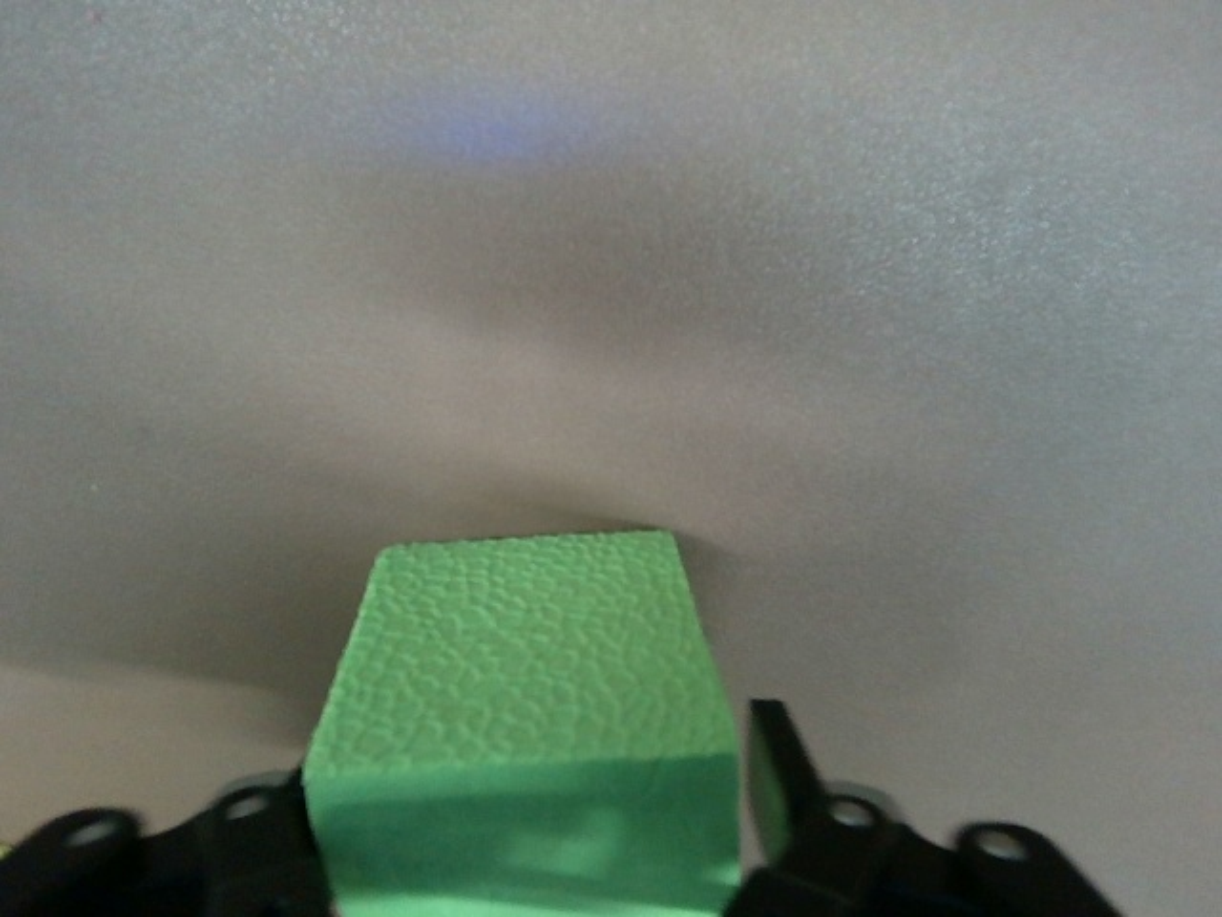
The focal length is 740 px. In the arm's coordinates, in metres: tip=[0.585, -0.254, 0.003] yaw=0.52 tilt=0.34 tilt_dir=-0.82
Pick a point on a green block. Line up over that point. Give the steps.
Green block: pixel (524, 749)
Going straight down, the gripper lands at: (569, 718)
Offset right in the image ≈ -0.005 m
Offset up in the image ≈ 0.049 m, ignoring height (the point only appears below the landing spot because of the viewpoint)
Image right, in the arm's axes = (cos(yaw), sin(yaw)) = (cos(0.52), sin(0.52)) = (0.868, 0.497)
Image up, in the arm's axes = (-sin(yaw), cos(yaw)) = (-0.497, 0.868)
Move = offset right × image right + offset up × image up = -0.005 × (0.868, 0.497) + 0.049 × (-0.497, 0.868) = (-0.029, 0.040) m
New position = tip + move = (0.585, -0.254) + (-0.029, 0.040) = (0.556, -0.214) m
Length of the move = √((-0.029)² + 0.040²) = 0.049 m
Lined up before moving (within 0.02 m)? 0.049 ≥ 0.02, so no
